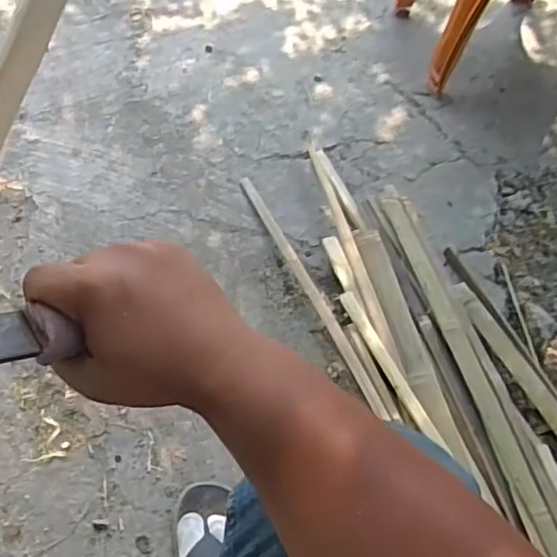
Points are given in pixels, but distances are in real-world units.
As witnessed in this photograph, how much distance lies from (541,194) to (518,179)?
51 millimetres

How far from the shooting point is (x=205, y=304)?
0.332 meters

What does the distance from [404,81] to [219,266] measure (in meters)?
0.683

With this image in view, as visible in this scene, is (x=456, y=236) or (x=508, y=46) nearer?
(x=456, y=236)

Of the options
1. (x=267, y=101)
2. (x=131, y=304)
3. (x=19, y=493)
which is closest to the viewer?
(x=131, y=304)

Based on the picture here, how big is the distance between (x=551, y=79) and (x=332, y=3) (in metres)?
0.525

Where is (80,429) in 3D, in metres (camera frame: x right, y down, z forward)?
(-0.276, 0.211, 0.810)

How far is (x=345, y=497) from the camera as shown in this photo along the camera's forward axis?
0.306 metres

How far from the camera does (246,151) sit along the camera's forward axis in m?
1.208

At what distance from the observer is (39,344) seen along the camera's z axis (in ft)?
1.017

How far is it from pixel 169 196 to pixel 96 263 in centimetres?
79.0

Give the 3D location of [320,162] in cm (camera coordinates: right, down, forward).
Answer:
(6.5, -20.3, 117.6)

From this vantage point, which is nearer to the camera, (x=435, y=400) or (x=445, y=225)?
(x=435, y=400)

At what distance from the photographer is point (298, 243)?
109.0 cm

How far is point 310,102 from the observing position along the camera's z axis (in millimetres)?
1328

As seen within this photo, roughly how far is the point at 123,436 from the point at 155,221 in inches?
15.51

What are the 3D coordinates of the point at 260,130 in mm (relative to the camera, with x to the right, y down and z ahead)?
(-45, -282, 1254)

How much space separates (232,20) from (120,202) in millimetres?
621

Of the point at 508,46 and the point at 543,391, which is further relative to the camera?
the point at 508,46

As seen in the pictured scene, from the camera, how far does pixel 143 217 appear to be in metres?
1.052

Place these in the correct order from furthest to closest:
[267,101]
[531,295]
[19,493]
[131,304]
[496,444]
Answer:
[267,101] > [531,295] > [496,444] > [19,493] > [131,304]

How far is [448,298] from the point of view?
41.32 inches

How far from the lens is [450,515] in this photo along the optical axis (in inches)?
12.51
